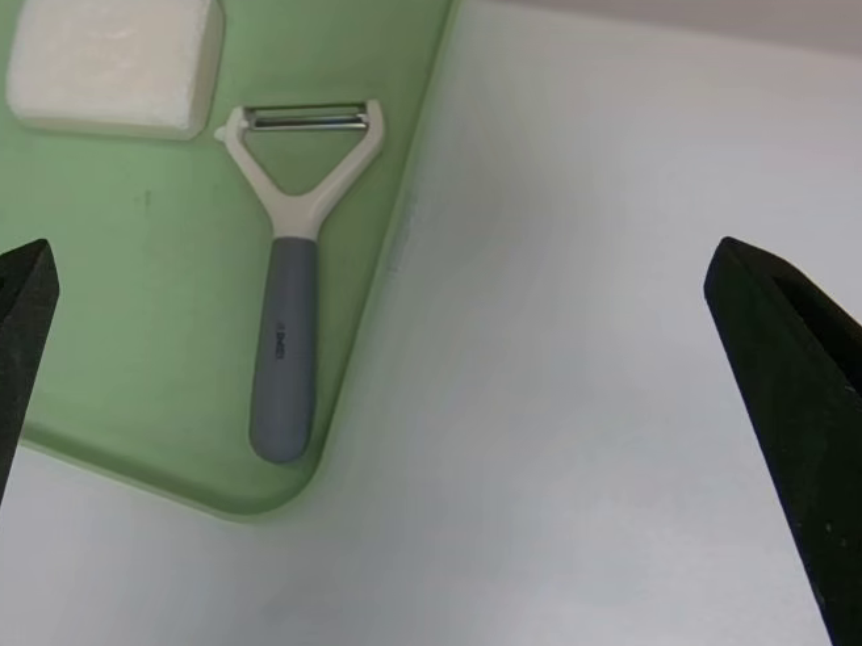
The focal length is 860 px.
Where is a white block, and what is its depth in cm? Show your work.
Pixel: (120, 40)
Endpoints: (12, 49), (218, 65)
Size in the image = sqrt((218 - 12)^2 + (65 - 49)^2) = 207 px
Real size ≈ 8.8 cm
Distance = focal length * real size / size in the image = 860 * 8.8 / 207 = 36.6 cm
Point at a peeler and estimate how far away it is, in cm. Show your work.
Pixel: (283, 374)
Endpoints: (298, 106), (314, 414)
Size in the image = sqrt((314 - 298)^2 + (414 - 106)^2) = 308 px
Real size ≈ 12.5 cm
Distance = focal length * real size / size in the image = 860 * 12.5 / 308 = 34.9 cm
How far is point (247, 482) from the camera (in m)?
0.336
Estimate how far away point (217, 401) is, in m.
0.344
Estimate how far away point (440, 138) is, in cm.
33.7
